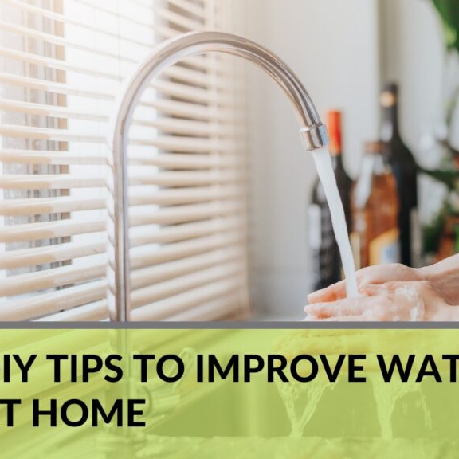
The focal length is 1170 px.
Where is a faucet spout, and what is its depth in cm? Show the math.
Pixel: (123, 130)
Edge pixels: (110, 316), (253, 41)
Size in the image = √((253 − 110)² + (316 − 41)²) = 310 px
Physical size ≈ 27.9 cm
Depth = focal length × physical size / size in the image = 1170 × 27.9 / 310 = 105.3 cm
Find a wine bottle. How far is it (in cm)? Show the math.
Pixel: (402, 178)
Edge pixels: (387, 85), (416, 266)
Size in the image = √((416 − 387)² + (266 − 85)²) = 183 px
Physical size ≈ 29.2 cm
Depth = focal length × physical size / size in the image = 1170 × 29.2 / 183 = 186.7 cm
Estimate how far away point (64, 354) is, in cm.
130.2
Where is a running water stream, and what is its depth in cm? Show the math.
Pixel: (336, 217)
Edge pixels: (320, 149), (356, 296)
Size in the image = √((356 − 320)² + (296 − 149)²) = 151 px
Physical size ≈ 14.7 cm
Depth = focal length × physical size / size in the image = 1170 × 14.7 / 151 = 113.9 cm
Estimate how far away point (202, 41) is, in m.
1.06
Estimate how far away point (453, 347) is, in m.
1.15
